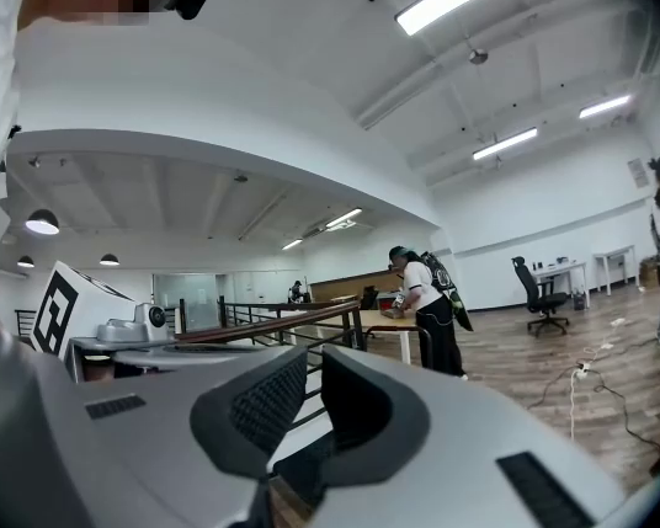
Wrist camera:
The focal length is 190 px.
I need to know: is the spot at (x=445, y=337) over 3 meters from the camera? No
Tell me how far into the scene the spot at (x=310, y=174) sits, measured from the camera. About 1.50 meters
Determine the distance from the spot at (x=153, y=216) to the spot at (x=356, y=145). About 5.84 meters
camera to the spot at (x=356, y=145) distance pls About 2.13 meters
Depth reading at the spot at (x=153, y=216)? About 3.96 meters
